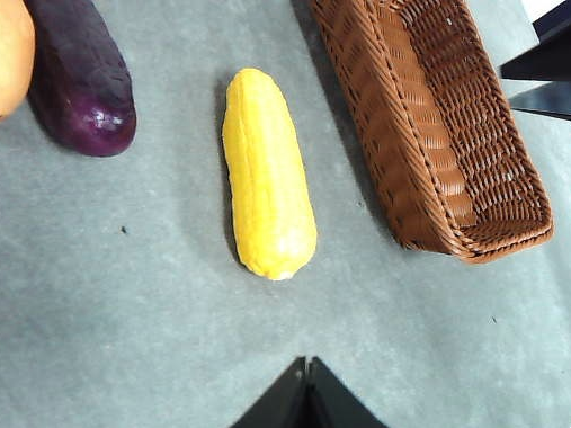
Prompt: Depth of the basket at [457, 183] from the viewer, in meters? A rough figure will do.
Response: Around 0.49 m.

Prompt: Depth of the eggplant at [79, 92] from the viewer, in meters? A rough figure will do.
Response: Around 0.22 m.

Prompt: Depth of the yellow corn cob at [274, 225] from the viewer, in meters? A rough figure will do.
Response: Around 0.27 m.

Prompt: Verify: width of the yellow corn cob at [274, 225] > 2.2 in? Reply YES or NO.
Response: NO

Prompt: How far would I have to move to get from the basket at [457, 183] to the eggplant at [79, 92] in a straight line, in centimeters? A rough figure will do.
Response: Around 36 cm, point to point.

